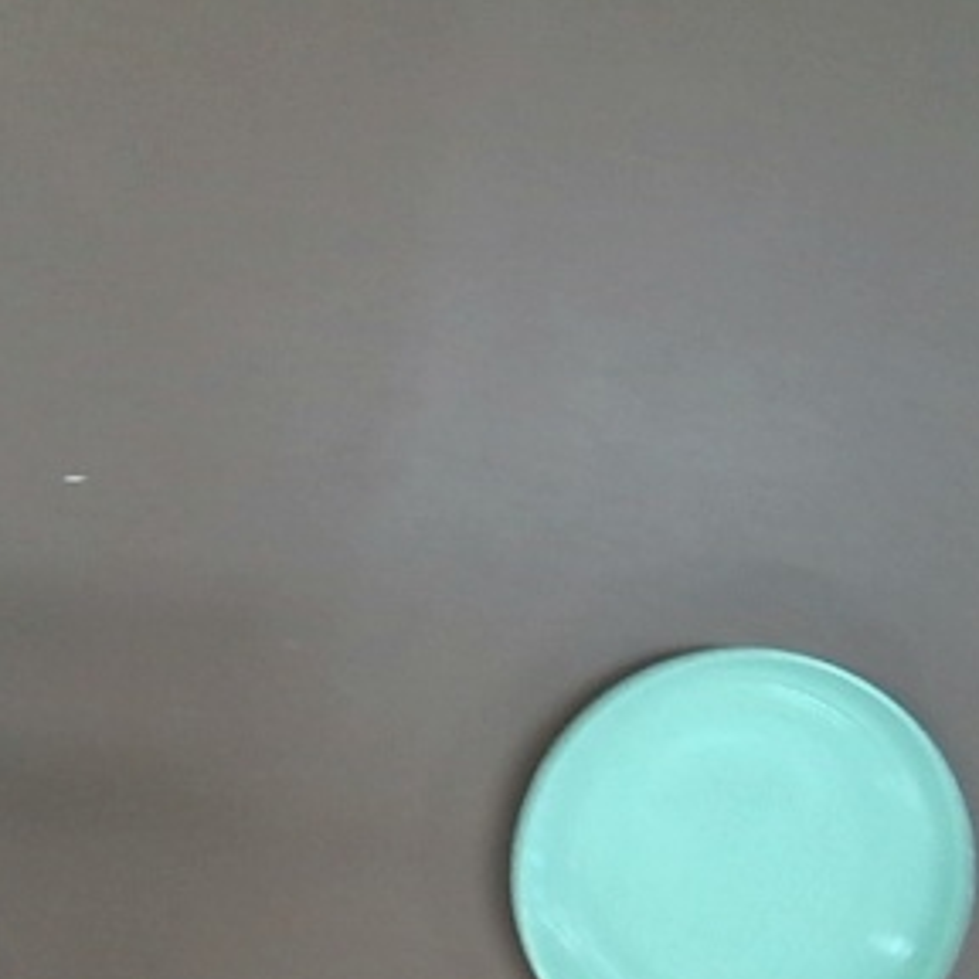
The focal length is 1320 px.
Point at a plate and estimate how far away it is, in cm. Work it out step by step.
Location: (742, 848)
Edges: (517, 828), (968, 910)
Span in the image = √((968 − 517)² + (910 − 828)²) = 458 px
Real span ≈ 20.1 cm
Distance from the camera = focal length × real span ÷ span in the image = 1320 × 20.1 ÷ 458 = 57.9 cm
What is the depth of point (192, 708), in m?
0.58
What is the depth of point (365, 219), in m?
0.56
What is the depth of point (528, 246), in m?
0.56
